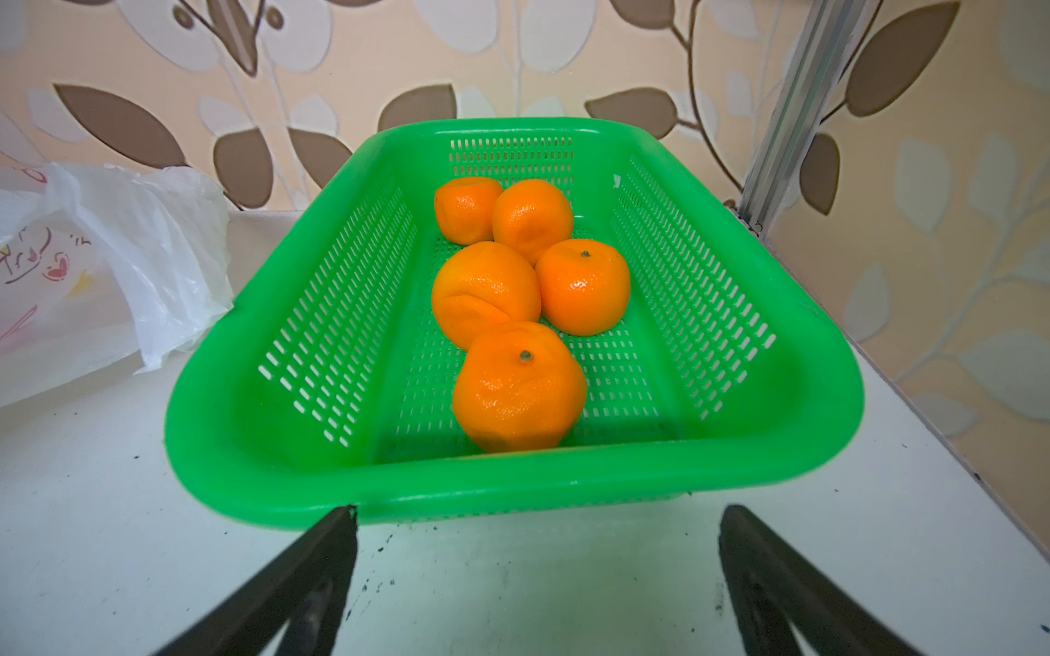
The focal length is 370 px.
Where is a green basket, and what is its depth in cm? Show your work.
Pixel: (311, 420)
Edge pixels: (204, 341), (799, 287)
Size in pixels = √((799 − 204)² + (341 − 287)²) = 597 px
Actual size ≈ 27.1 cm
Distance = focal length × actual size ÷ size in pixels = 370 × 27.1 ÷ 597 = 16.8 cm
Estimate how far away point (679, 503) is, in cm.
20.4
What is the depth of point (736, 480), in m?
0.122
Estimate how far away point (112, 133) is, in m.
0.401
